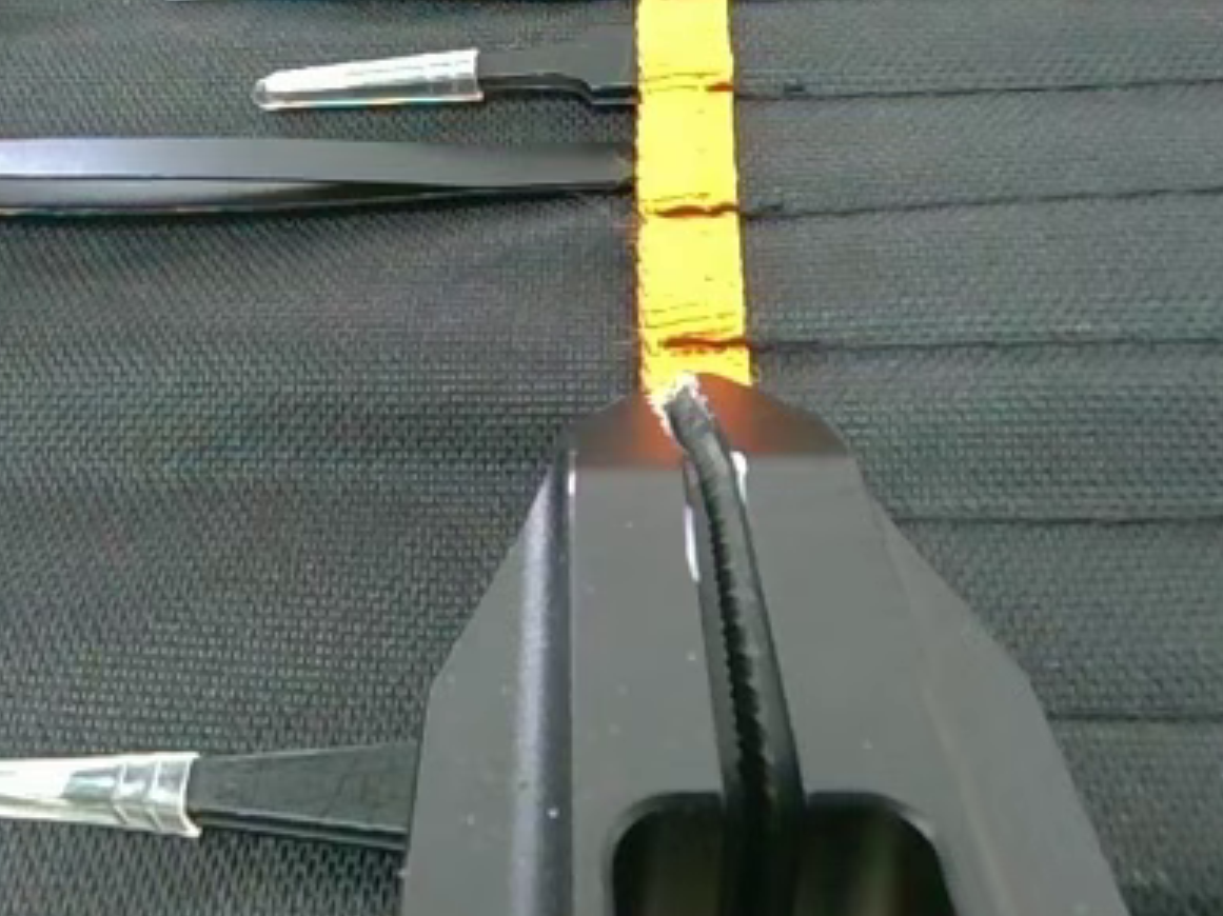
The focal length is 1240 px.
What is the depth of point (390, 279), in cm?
12.6
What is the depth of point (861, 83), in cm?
13.4
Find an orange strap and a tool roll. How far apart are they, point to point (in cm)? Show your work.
Orange strap: pixel (687, 162), depth ≈ 13.0 cm
Tool roll: pixel (993, 178), depth ≈ 12.5 cm
Difference in the image plane ≈ 3.1 cm
Depth difference = 13.0 - 12.5 = 0.5 cm
Distance = √(difference in the image plane² + depth difference²) = √(3.1² + 0.5²) = 3.1 cm
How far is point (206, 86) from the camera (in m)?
0.146
